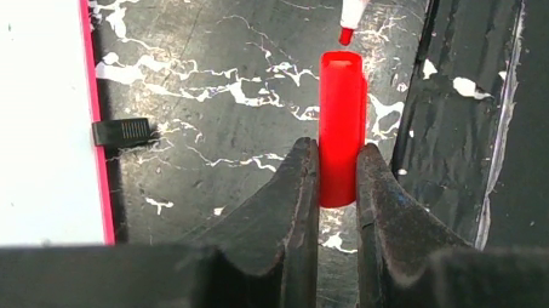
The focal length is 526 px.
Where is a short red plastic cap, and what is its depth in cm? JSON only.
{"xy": [340, 118], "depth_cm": 13.6}
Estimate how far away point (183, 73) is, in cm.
32.4
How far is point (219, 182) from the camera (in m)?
0.318
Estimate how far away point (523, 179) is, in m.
0.362
